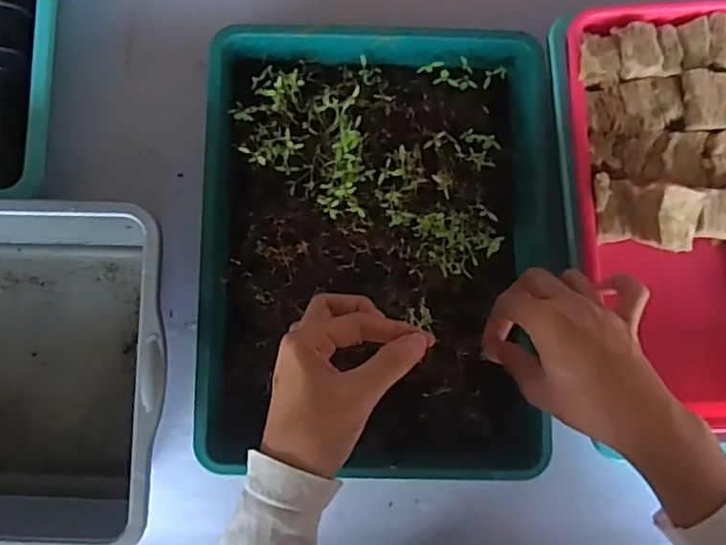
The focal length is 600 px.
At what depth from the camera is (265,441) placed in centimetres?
32.8

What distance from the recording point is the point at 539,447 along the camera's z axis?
1.489ft

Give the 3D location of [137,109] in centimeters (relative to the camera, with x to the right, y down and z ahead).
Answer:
(-19.6, -14.0, 50.0)

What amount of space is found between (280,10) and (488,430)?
39.8 centimetres

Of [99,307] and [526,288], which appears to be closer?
[526,288]

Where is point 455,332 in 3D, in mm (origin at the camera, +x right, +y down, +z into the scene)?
(70, 47, 481)

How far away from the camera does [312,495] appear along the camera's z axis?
0.322 meters

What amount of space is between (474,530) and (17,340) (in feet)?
1.308

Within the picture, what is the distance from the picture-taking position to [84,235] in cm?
48.4

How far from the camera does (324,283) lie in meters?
0.486

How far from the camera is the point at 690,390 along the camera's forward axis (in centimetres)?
49.0

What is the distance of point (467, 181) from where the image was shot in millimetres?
491

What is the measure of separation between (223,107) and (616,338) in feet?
1.064

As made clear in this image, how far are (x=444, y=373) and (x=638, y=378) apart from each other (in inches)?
6.22

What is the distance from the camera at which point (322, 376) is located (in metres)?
0.332

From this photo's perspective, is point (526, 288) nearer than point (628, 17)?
Yes

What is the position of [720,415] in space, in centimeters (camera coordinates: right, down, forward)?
(24.9, 10.0, 44.5)

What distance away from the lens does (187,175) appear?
51.0 centimetres

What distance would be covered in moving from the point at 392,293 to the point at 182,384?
0.190 metres

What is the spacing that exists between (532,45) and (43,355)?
461 mm
